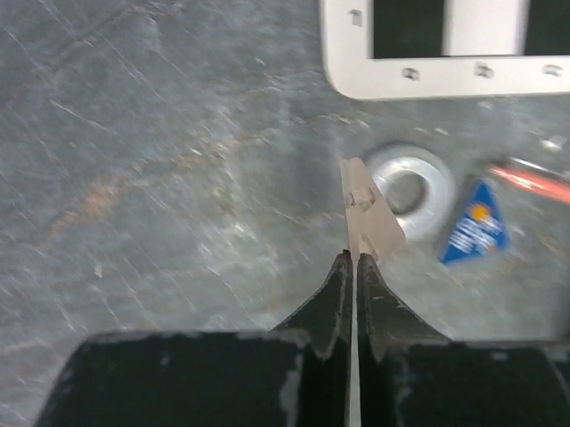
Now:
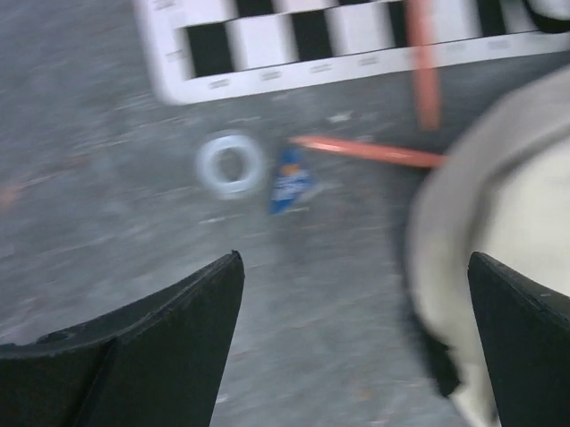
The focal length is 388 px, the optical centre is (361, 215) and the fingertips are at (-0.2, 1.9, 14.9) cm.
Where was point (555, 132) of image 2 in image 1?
out of view
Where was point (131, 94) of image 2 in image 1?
[278, 71]
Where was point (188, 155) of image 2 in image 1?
[346, 169]
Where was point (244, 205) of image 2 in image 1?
[411, 244]
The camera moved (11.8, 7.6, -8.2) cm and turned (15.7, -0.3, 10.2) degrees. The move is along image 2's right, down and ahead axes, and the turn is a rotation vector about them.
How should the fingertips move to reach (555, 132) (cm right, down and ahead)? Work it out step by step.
Same point in image 1: out of view, so can't triangulate
Depth by eye ≈ 21.5 cm
Right of the camera = (x − centre x) × depth ÷ focal length = (555 − 361) × 21.5 ÷ 388 = 10.8 cm
Down from the camera = (y − centre y) × depth ÷ focal length = (132 − 215) × 21.5 ÷ 388 = -4.6 cm
From the fingertips = (right, down, depth) − fingertips = (10.8, -4.6, 21.5) − (-0.2, 1.9, 14.9) = (11.0, -6.5, 6.6) cm
Between the fingers? no
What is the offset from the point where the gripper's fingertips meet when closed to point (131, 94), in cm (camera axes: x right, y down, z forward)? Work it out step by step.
Same point in image 1: (278, 71)
Lens distortion: small
Corrected for the turn = (278, 71) rotated by (-15.7, 0.3, -10.2) degrees = (271, 198)
Disparity in x = 271 − 131 = 140 px
Pixels from centre = 271 − 361 = -90 px
Depth = (focal length × move right − pixels from centre × move ahead) ÷ disparity = (388 × 11.8 − (-90) × (-8.2)) ÷ 140 = (4578.4 − 738) ÷ 140 = 3840.4 ÷ 140 = 27.4 cm
Right of the camera ≈ -16.5 cm
Down from the camera ≈ -8.6 cm
From the fingertips = (right, down, depth) − fingertips = (-16.5, -8.6, 27.4) − (-0.2, 1.9, 14.9) = (-16.3, -10.5, 12.5) cm
Between the fingers? no
